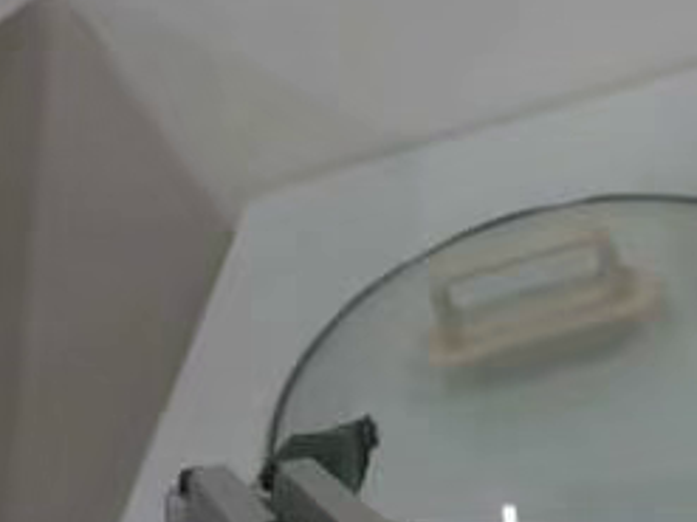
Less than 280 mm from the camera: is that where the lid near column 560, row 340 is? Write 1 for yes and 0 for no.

0

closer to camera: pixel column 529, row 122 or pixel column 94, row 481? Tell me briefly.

Pixel column 529, row 122 is nearer.

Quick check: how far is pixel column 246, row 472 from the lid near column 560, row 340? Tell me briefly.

They're about 160 mm apart.

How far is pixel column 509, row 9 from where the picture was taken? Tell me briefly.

Around 640 mm.

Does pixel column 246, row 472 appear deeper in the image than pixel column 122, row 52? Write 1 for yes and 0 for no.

0

